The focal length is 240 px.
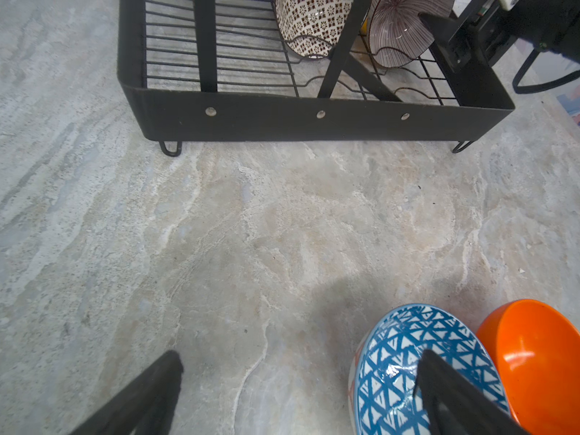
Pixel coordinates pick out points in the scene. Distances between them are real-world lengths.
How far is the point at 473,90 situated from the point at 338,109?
0.243 metres

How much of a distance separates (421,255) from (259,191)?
0.618 feet

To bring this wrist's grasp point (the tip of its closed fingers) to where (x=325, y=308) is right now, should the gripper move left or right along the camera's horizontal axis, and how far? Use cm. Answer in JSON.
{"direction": "right", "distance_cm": 2.9}

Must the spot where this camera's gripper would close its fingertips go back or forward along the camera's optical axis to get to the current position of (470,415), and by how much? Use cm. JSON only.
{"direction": "back", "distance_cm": 3.0}

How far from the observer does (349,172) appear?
0.927 feet

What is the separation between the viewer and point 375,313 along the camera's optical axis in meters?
0.226

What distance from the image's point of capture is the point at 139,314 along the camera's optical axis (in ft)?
0.606

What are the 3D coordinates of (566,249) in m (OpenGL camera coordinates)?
(0.384, -0.042, -0.321)

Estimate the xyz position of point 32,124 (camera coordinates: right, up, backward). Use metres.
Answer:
(-0.221, 0.075, -0.221)

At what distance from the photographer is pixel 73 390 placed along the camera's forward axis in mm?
161

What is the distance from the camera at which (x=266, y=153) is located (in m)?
0.265

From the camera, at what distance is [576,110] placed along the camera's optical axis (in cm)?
50.3

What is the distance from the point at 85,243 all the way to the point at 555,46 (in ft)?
1.375

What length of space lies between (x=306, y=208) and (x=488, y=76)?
29.3cm

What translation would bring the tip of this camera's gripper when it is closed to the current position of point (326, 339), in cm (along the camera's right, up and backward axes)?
(2.9, -4.6, -11.4)

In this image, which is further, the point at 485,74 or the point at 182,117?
the point at 485,74

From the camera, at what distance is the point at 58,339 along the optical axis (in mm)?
169

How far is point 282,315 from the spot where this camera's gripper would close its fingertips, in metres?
0.116

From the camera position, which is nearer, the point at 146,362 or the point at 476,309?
the point at 146,362

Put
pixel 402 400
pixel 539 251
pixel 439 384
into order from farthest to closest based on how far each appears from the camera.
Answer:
pixel 539 251, pixel 402 400, pixel 439 384

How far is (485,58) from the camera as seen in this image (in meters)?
0.256

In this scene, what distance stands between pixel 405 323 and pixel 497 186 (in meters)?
0.276

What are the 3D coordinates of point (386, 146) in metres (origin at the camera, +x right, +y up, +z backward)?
(0.126, 0.085, -0.313)

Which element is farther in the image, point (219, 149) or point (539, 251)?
point (539, 251)

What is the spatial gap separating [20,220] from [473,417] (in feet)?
0.939

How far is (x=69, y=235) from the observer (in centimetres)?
19.5

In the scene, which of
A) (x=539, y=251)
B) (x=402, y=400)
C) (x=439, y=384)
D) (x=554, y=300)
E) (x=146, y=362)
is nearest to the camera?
(x=439, y=384)
